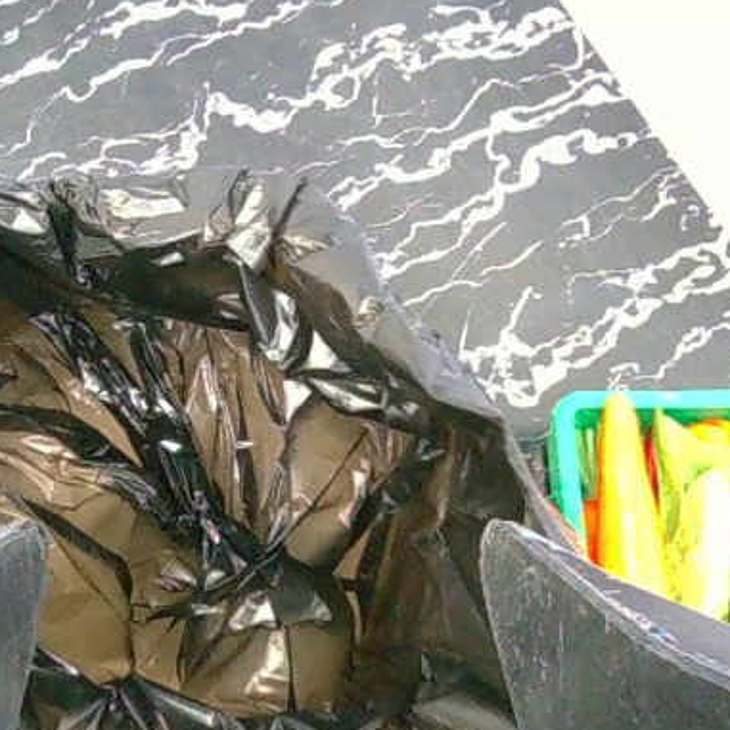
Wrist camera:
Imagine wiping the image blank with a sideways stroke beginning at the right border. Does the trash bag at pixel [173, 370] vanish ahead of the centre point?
no
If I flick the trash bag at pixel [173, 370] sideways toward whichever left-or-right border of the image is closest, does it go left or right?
left
